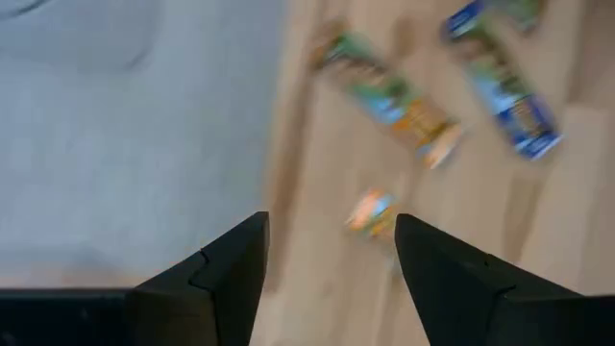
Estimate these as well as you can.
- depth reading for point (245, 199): 24.6 centimeters.
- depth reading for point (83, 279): 23.3 centimeters.
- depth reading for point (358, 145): 25.6 centimeters.
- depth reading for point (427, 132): 24.9 centimeters.
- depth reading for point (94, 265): 23.4 centimeters.
